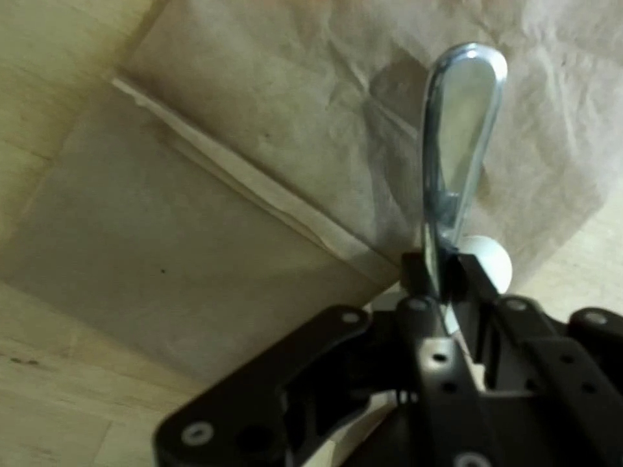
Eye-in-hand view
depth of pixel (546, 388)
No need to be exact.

I'd estimate 9 cm.

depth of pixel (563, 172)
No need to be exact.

I'd estimate 17 cm.

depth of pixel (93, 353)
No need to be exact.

I'd estimate 19 cm.

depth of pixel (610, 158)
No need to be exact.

I'd estimate 17 cm.

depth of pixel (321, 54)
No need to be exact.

I'd estimate 15 cm.

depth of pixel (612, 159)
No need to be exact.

I'd estimate 17 cm.

